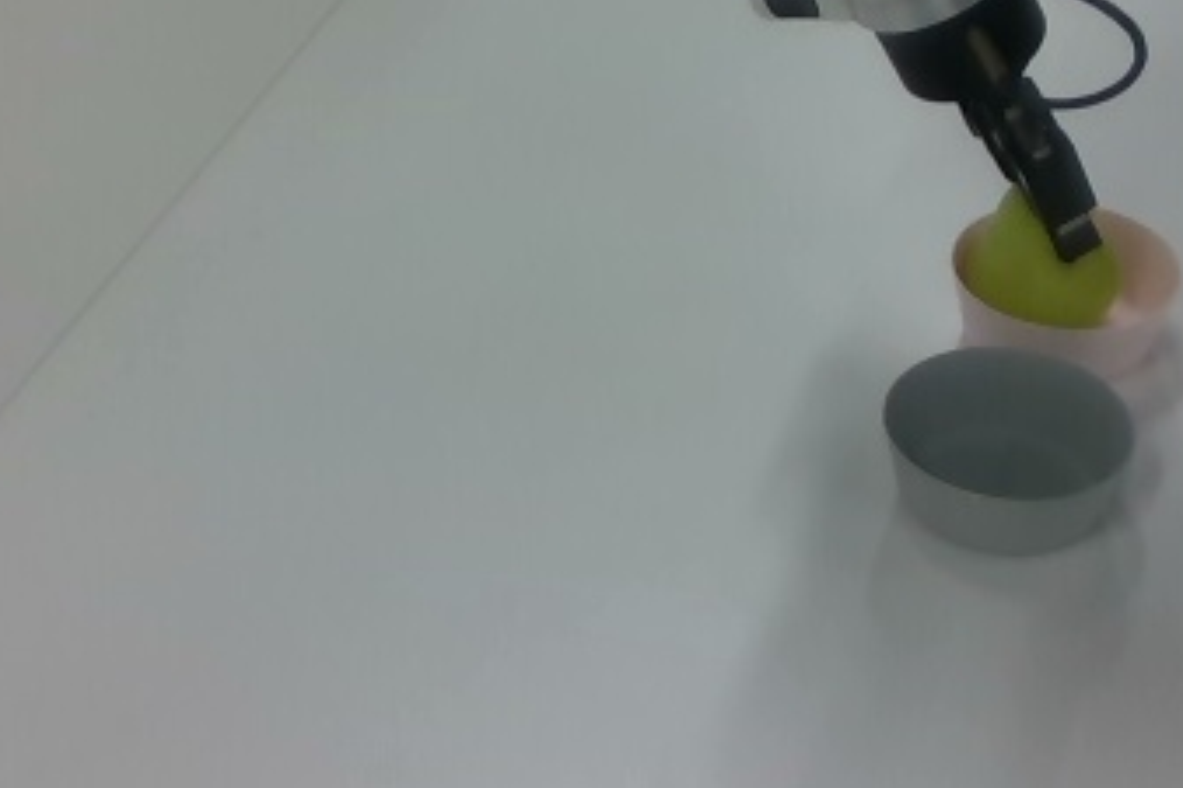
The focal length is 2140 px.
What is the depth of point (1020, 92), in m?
1.023
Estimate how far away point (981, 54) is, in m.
1.006
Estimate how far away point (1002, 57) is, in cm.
101.0
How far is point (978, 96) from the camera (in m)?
1.022
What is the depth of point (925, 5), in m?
0.981
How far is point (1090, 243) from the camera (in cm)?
108.1
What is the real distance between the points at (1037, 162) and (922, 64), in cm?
7.2
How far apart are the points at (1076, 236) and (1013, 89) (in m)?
0.101
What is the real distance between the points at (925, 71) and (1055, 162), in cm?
7.5
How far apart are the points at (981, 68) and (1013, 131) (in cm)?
4.2
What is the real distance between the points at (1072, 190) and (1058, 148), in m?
0.030
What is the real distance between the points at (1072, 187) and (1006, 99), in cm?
5.4
